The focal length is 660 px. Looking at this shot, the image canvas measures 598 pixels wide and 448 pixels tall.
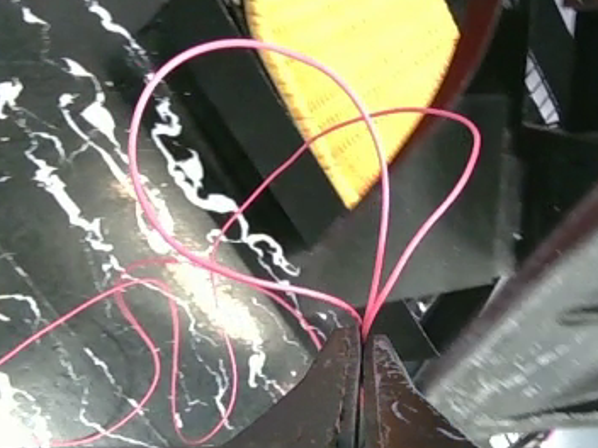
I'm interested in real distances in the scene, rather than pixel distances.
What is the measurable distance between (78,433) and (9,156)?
0.150 m

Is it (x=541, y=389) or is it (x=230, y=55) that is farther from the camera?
(x=230, y=55)

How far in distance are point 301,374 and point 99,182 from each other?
30.4 centimetres

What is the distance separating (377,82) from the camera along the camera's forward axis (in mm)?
480

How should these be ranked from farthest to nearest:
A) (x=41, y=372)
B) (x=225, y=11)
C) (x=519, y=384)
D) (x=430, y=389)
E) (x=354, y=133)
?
(x=354, y=133) → (x=225, y=11) → (x=41, y=372) → (x=519, y=384) → (x=430, y=389)

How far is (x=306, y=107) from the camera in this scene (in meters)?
0.418

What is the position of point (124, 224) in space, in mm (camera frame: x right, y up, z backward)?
(-99, -1, -395)

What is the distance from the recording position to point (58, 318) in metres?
0.363

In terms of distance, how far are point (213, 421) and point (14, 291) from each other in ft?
0.445

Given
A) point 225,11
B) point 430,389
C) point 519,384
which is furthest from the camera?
point 225,11

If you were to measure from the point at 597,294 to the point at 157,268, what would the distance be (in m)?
0.310

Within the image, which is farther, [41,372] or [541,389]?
[41,372]

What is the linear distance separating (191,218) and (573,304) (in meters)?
0.319

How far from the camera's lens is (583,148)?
0.182 m

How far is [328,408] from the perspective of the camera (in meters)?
0.095

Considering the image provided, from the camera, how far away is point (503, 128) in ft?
0.656

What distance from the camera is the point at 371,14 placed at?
1.595 feet

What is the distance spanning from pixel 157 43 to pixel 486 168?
0.286 m

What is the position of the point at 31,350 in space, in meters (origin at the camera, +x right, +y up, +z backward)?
(-0.136, -0.065, -0.352)

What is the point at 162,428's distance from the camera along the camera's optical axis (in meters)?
0.384

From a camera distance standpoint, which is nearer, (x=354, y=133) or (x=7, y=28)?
(x=7, y=28)

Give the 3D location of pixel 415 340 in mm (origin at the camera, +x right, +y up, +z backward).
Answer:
(82, -82, -457)

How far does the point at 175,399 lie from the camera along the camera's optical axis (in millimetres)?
391
